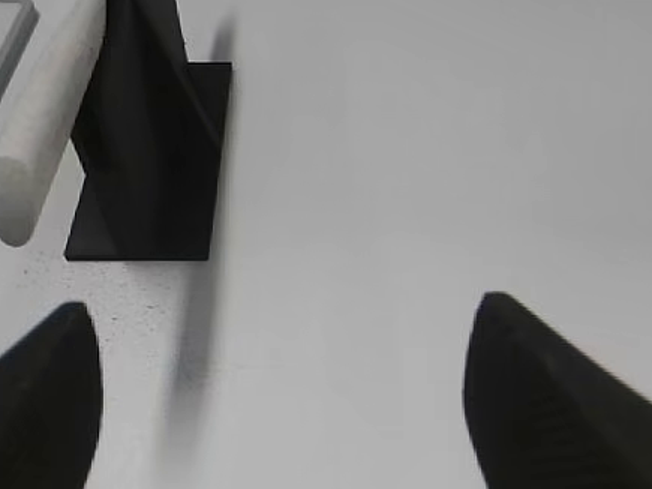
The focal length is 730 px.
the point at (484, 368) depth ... 11.4 cm
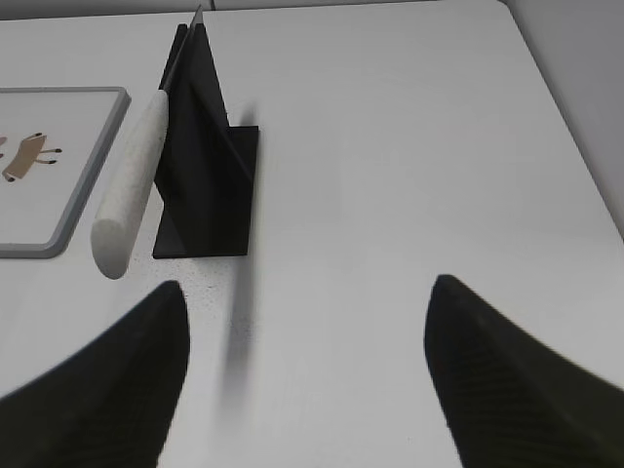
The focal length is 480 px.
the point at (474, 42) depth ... 56.6 cm
